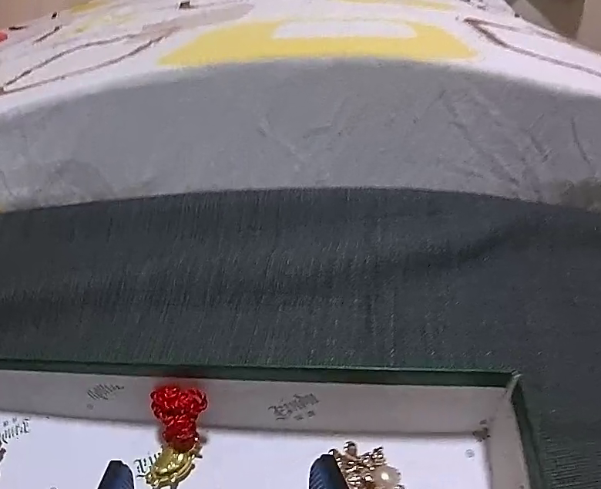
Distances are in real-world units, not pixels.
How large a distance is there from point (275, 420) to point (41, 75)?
50.1cm

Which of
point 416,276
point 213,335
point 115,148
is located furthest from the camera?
point 115,148

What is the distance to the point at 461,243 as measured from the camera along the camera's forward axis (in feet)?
0.900

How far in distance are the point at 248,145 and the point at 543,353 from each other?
234 millimetres

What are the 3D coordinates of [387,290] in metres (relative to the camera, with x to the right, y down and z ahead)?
(0.045, 0.023, 0.245)

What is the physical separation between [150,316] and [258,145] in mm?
155

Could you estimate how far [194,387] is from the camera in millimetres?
152

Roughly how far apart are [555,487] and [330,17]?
1.622 ft

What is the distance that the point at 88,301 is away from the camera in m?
0.248

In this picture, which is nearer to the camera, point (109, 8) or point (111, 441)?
point (111, 441)

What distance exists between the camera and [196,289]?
249 millimetres

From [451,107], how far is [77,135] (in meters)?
0.283

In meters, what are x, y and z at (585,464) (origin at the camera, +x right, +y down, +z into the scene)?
(0.120, 0.078, 0.152)

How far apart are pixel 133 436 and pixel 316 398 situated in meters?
0.073

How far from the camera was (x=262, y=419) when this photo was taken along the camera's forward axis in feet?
0.523

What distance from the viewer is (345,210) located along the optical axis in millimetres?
302

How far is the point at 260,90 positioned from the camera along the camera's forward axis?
0.323 meters

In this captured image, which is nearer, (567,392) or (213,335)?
(567,392)

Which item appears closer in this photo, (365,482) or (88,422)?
(365,482)

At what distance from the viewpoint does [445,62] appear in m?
0.306

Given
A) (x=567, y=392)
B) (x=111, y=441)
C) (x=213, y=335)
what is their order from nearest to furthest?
(x=111, y=441)
(x=567, y=392)
(x=213, y=335)

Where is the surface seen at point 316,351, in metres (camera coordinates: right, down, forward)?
(0.008, 0.049, 0.214)

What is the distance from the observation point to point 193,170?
0.346 metres
